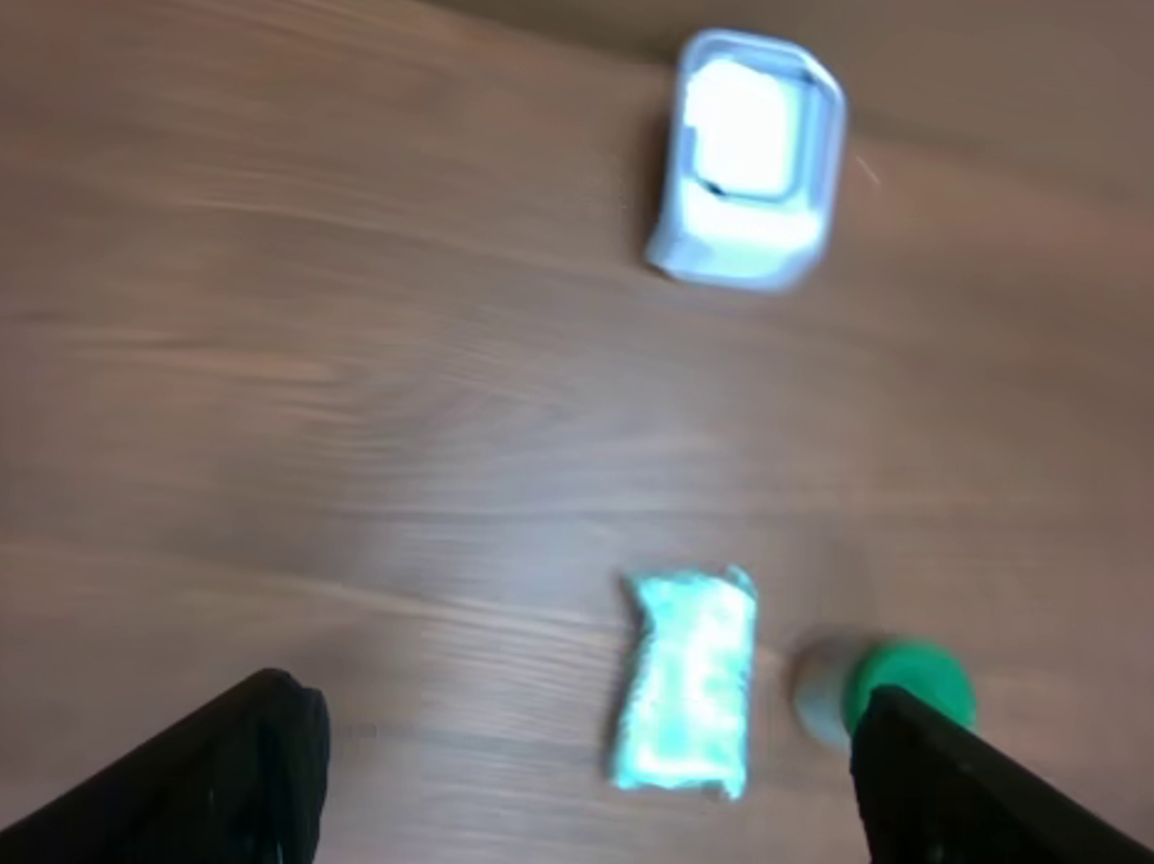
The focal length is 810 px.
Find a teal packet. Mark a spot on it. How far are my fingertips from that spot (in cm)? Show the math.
Where the fingertips would meet: pixel (575, 717), depth: about 9.5 cm
Teal packet: pixel (682, 751), depth: about 43.4 cm
Ahead = object depth - fingertip depth = 43.4 - 9.5 = 33.9 cm
Right of the fingertips: about 5.4 cm
Down from the fingertips: about 13.8 cm
Straight-line distance = sqrt(ahead^2 + right^2 + down^2) = sqrt(33.9^2 + 5.4^2 + 13.8^2) = 37.0 cm
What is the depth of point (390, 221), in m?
0.49
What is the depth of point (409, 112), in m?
0.51
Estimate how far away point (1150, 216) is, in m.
0.63
